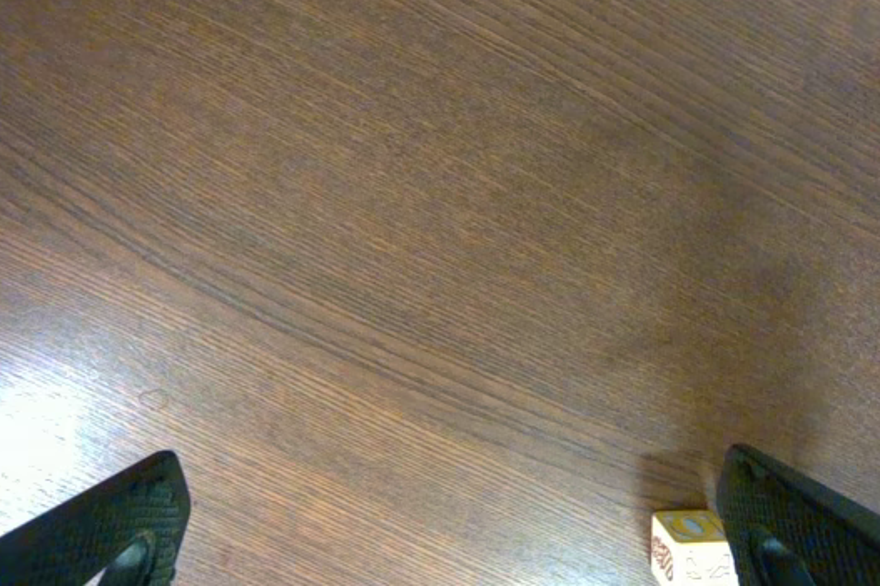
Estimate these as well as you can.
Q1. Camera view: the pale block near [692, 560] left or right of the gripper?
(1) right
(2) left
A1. (1)

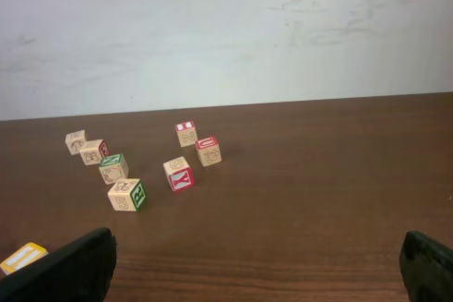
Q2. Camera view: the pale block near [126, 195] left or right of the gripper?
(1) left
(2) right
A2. (1)

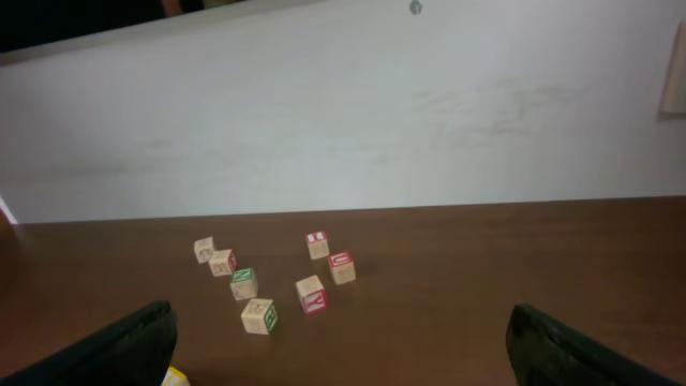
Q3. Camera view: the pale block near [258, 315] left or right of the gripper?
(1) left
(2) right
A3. (1)

